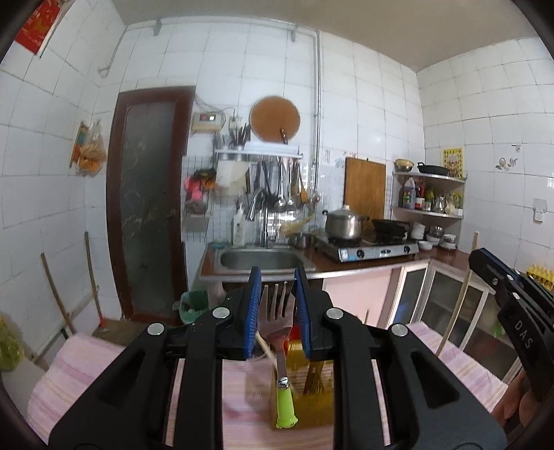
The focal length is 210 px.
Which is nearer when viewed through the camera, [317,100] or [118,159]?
[118,159]

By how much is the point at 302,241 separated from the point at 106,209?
1487mm

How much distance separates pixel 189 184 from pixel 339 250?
102.9 cm

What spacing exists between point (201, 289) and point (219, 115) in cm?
126.0

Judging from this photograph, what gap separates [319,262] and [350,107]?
1.31 metres

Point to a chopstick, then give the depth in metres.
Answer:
[266,346], 0.286 metres

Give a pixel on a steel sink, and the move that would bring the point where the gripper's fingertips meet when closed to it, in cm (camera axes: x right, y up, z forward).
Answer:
[263,260], offset (-7.5, -18.8, 105.8)

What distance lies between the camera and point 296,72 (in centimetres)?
139.9

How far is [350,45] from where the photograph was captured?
1.47m

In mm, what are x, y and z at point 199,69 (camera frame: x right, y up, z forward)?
(-578, 1127, 1222)

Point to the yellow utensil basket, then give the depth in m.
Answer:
[313,384], 0.275 m

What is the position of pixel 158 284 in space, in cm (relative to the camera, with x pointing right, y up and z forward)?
(-91.6, -49.3, 141.9)

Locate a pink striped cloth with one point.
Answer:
[87, 363]

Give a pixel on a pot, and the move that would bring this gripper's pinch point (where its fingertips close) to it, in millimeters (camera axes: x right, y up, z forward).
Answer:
(346, 225), offset (412, 5, 1088)

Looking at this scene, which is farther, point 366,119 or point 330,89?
point 366,119

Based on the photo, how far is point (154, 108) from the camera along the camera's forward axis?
121.5 cm

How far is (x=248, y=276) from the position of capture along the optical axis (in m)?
0.94

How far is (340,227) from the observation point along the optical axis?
1.23 metres

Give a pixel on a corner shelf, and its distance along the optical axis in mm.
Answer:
(430,213), 1468 mm

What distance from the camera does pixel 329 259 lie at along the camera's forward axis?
1.22 meters

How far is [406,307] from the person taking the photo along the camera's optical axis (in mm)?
1285

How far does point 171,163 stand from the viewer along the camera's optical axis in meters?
1.31

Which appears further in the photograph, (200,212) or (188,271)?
(188,271)
